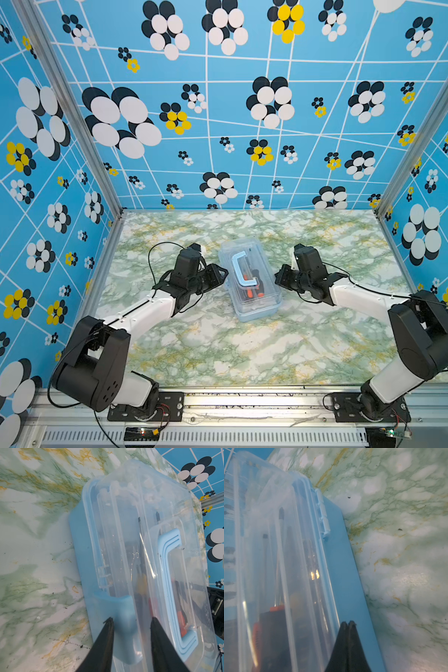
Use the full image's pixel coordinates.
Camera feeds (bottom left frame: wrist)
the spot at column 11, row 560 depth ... 0.154 metres
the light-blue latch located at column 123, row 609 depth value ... 0.095 metres
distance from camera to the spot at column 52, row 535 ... 0.178 metres
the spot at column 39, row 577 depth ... 0.167 metres
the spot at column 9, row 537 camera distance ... 0.154 metres
